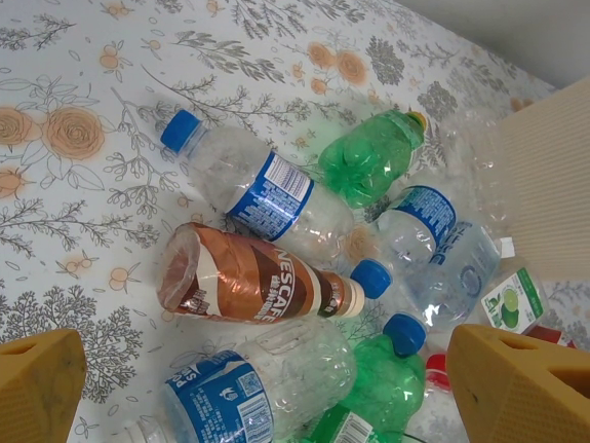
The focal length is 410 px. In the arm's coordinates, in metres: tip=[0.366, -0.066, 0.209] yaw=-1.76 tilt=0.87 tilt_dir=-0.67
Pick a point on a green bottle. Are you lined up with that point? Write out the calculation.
Green bottle: pixel (360, 164)
Going straight down, the gripper lands at: (119, 334)
Offset right in the image: about 0.165 m
Offset up in the image: about 0.126 m
Image right, in the arm's axes = (cos(yaw), sin(yaw)) = (cos(-1.76), sin(-1.76)) = (-0.188, -0.982)
Image up, in the arm's axes = (-sin(yaw), cos(yaw)) = (0.982, -0.188)
Move = offset right * image right + offset up * image up = 0.165 * (-0.188, -0.982) + 0.126 * (0.982, -0.188) = (0.093, -0.186) m
Goal = tip + move = (0.366, -0.066) + (0.093, -0.186) = (0.459, -0.252) m
Length of the move = sqrt(0.093^2 + (-0.186)^2) = 0.208 m
Lined up (within 0.02 m)? 0.208 >= 0.02, so no
